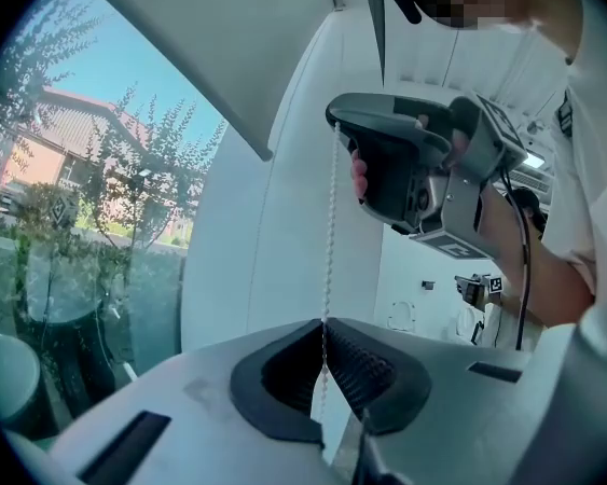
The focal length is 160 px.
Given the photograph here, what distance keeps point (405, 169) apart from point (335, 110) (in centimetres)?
7.8

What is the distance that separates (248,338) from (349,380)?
6.2cm

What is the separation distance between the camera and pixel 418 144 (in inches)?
3.85

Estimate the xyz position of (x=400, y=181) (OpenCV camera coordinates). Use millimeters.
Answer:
(84, -54, 122)

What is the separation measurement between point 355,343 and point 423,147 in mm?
146

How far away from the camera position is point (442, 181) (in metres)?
0.084

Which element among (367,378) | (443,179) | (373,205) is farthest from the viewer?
(373,205)

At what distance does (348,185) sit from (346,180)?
11 millimetres

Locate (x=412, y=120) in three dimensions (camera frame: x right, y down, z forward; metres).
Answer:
(0.075, -0.087, 0.083)

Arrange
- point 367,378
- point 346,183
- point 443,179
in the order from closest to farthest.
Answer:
point 367,378
point 443,179
point 346,183

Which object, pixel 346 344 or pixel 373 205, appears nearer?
pixel 346 344

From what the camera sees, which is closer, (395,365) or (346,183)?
(395,365)

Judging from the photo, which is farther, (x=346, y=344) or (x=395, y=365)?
(x=346, y=344)

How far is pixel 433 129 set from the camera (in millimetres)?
81

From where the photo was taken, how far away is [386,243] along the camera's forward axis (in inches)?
91.76

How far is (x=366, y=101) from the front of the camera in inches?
3.73

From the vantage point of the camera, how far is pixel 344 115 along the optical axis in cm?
10.9

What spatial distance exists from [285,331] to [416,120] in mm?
165

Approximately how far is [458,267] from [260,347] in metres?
2.969

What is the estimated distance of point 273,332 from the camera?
0.281 feet

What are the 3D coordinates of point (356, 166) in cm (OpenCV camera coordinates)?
(4.6, -6.8, 13.2)

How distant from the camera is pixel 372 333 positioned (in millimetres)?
77

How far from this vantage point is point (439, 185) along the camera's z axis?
8.5 centimetres
